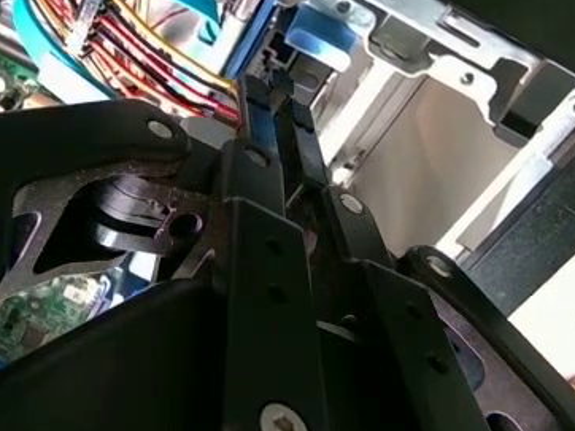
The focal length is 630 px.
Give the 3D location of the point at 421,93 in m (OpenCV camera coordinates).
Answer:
(0.066, -0.061, 0.315)

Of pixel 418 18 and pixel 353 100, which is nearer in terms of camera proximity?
pixel 418 18

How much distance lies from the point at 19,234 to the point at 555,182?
12.4 centimetres

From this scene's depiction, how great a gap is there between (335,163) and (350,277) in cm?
25.0

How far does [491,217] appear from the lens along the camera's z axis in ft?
0.557

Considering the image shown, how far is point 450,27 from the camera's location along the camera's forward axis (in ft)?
0.469

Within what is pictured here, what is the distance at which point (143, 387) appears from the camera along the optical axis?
0.233 ft

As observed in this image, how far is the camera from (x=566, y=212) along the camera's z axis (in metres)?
0.161

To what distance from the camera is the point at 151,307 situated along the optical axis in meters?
0.082

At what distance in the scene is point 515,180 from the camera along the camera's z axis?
0.164m

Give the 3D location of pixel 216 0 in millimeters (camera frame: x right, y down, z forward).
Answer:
(-24, -74, 209)

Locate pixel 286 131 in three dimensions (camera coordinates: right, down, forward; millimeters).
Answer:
(0, -20, 146)

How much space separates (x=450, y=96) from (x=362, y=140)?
0.075 m

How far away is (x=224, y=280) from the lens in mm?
85

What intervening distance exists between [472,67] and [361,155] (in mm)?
192

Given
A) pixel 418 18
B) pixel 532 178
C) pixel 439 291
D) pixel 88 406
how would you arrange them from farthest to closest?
pixel 532 178
pixel 418 18
pixel 439 291
pixel 88 406

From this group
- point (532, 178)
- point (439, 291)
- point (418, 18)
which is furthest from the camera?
point (532, 178)

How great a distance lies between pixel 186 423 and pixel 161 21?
10.45 inches

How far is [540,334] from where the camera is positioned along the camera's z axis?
421 mm

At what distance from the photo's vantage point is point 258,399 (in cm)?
6.9

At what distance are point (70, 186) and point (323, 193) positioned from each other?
0.055 m

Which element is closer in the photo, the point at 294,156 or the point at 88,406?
the point at 88,406

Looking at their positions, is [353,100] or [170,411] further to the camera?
[353,100]
